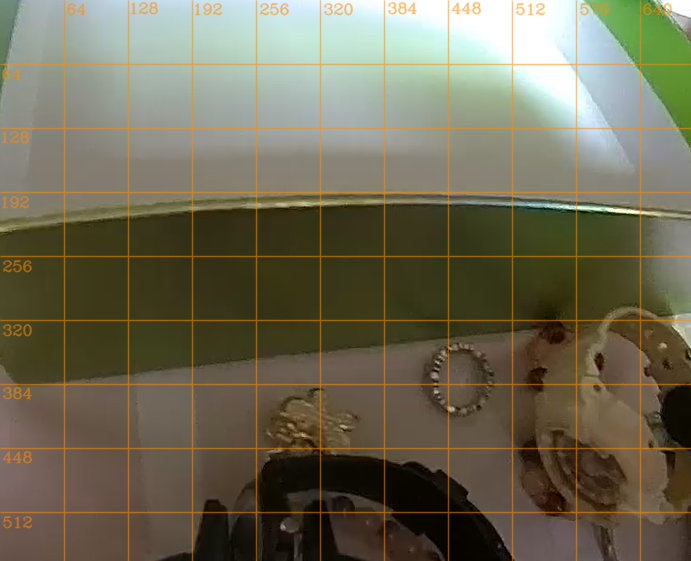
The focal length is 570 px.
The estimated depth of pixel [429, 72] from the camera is 245 mm.
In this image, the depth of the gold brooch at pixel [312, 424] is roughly 138 mm.
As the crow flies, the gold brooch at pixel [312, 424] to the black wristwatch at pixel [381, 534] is 34 mm.
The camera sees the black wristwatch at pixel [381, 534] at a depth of 117 mm.
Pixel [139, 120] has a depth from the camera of 186 mm.
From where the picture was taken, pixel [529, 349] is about 183 mm away.
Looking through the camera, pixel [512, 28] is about 296 mm away.
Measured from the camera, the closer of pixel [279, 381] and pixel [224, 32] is pixel [279, 381].
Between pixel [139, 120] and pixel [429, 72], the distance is 131 mm.
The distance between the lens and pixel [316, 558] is 91 mm.
